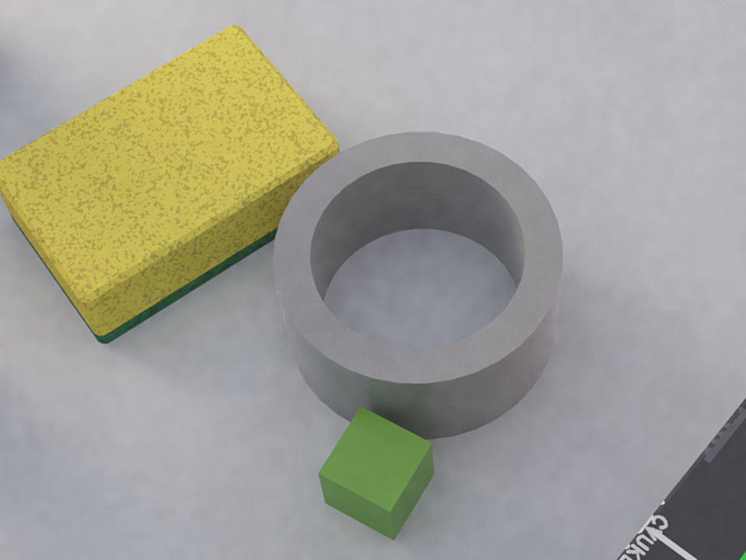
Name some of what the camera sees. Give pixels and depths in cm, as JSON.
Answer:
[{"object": "block", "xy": [377, 473], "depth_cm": 54.3}, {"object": "sponge", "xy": [165, 181], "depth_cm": 59.6}]

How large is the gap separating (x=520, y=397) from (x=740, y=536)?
0.984ft

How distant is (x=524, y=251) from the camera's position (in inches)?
22.33

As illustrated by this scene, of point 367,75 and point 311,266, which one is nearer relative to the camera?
point 311,266

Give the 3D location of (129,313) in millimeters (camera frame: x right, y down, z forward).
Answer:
(-91, 13, 598)

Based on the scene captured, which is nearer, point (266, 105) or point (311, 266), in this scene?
point (311, 266)

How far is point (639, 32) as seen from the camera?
0.66 m

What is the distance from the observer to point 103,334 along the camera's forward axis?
0.60 m

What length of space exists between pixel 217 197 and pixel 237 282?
40mm

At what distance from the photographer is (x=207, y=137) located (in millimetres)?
605

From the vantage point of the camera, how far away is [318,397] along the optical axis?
589 millimetres

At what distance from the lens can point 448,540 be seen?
0.56 m

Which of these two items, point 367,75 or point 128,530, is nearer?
point 128,530

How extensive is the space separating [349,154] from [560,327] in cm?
10.2

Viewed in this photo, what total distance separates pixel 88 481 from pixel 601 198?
224mm

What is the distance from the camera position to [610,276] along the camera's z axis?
0.61 metres

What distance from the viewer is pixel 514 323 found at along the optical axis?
1.792 feet

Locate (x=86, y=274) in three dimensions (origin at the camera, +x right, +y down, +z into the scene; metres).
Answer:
(-0.104, -0.002, 0.579)
